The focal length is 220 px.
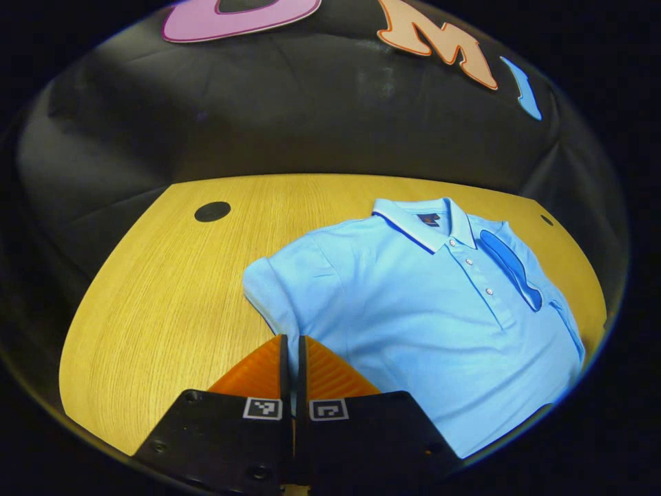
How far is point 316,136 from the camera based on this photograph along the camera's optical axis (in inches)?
13.07

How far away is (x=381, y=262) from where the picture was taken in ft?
0.728

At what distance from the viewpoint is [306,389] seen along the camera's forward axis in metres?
0.078

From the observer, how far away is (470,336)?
15.4 cm

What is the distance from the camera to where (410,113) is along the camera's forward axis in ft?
1.041

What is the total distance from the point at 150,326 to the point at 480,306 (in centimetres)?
31.2

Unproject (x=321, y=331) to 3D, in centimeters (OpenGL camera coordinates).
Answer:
(-0.5, -7.2, -15.6)

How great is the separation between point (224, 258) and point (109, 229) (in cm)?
42.6

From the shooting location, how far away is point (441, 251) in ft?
0.809

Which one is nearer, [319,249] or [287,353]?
[287,353]

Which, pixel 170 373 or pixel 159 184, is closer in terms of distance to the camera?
pixel 170 373

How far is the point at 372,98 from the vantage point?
0.290m

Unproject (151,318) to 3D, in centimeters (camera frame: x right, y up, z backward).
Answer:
(-15.2, -7.0, -13.5)

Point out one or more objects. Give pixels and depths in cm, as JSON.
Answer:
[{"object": "counter", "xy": [159, 297], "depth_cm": 15.3}]

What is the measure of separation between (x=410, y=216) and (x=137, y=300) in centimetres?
34.4

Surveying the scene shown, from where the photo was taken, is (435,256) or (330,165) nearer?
(435,256)

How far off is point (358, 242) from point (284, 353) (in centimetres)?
16.1

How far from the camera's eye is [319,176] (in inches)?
15.10
